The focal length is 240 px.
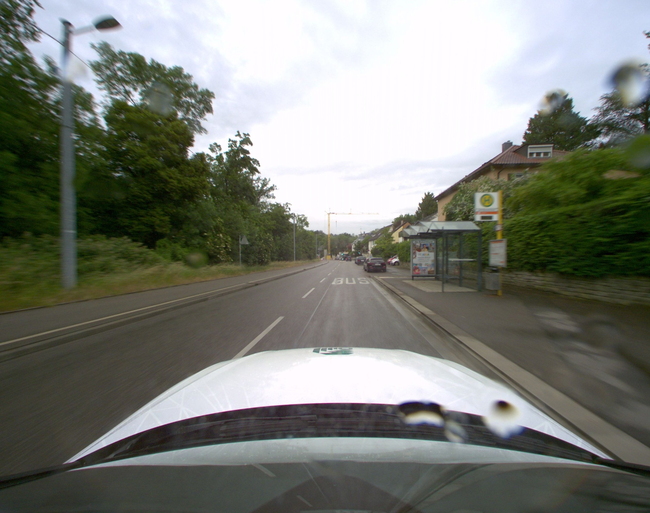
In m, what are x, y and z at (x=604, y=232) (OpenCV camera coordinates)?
(7.12, -0.58, 6.30)

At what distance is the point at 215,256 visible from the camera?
18.8 m

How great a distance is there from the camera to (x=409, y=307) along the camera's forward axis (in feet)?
22.4

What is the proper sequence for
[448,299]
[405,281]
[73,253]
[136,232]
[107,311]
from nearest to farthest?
[107,311]
[448,299]
[73,253]
[405,281]
[136,232]

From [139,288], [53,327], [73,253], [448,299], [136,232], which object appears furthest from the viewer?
[136,232]

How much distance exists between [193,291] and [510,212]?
47.3 feet

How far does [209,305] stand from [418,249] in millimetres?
10752

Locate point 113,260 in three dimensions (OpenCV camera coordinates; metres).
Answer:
(-9.08, 0.22, 10.23)

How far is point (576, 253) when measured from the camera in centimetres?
722

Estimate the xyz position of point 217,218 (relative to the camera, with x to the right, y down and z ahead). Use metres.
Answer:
(-9.00, -2.92, 19.59)

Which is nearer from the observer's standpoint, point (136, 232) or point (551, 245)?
point (551, 245)

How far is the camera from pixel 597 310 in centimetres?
563

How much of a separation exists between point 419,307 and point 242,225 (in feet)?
76.7

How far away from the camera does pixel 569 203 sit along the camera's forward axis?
8.08 metres

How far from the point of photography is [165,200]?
17.0 m

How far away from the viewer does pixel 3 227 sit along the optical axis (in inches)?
394

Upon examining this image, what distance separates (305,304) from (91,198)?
59.0ft

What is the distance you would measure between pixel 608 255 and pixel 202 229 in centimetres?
2004

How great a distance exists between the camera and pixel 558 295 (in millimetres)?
7954

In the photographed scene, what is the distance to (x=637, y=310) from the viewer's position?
5599 millimetres

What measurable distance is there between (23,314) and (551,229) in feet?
47.5

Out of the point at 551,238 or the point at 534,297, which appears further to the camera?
the point at 551,238

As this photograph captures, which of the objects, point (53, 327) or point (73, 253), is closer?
point (53, 327)
